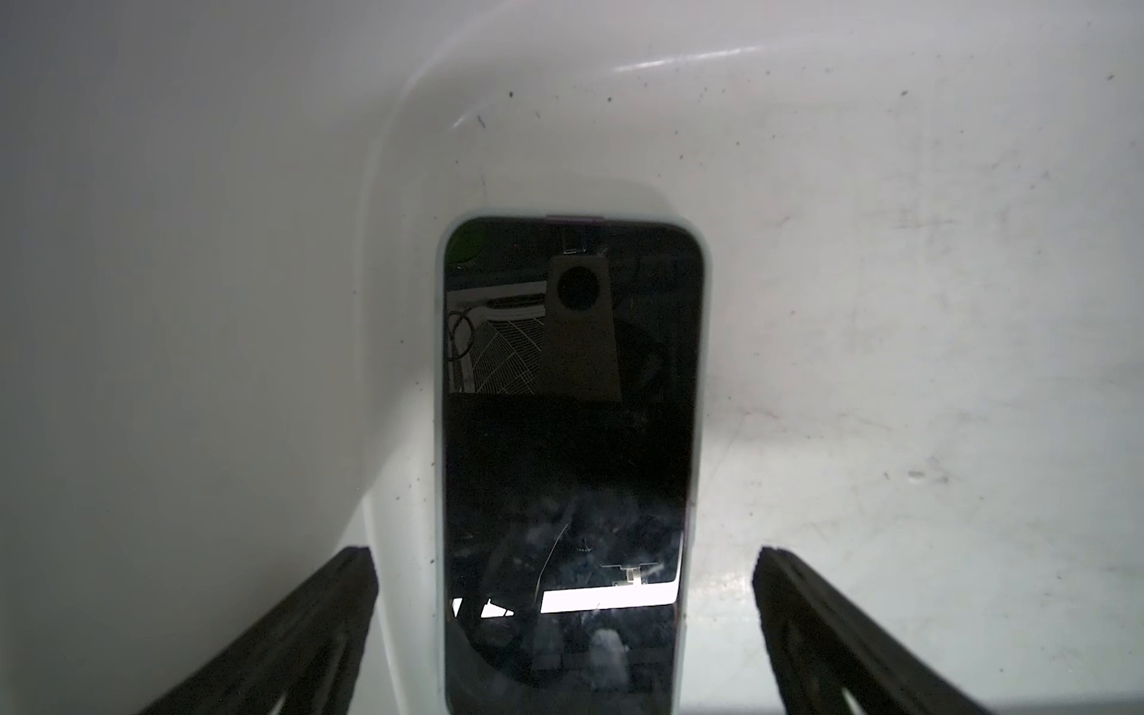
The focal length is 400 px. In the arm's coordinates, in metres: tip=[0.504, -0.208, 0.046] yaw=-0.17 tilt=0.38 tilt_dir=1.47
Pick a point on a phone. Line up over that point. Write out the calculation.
Phone: pixel (574, 296)
Spot straight below the gripper: (568, 517)
Offset right in the image ≈ 0.002 m
Offset up in the image ≈ 0.062 m
Image right, in the arm's axes = (cos(yaw), sin(yaw)) = (cos(-0.17), sin(-0.17)) = (0.986, -0.169)
Image up, in the arm's axes = (-sin(yaw), cos(yaw)) = (0.169, 0.986)
Move = offset right × image right + offset up × image up = 0.002 × (0.986, -0.169) + 0.062 × (0.169, 0.986) = (0.012, 0.061) m
New position = tip + move = (0.504, -0.208) + (0.012, 0.061) = (0.516, -0.147) m
Distance to move = √(0.012² + 0.061²) = 0.062 m
Lined up already (within 0.02 m)? 0.062 ≥ 0.02, so no
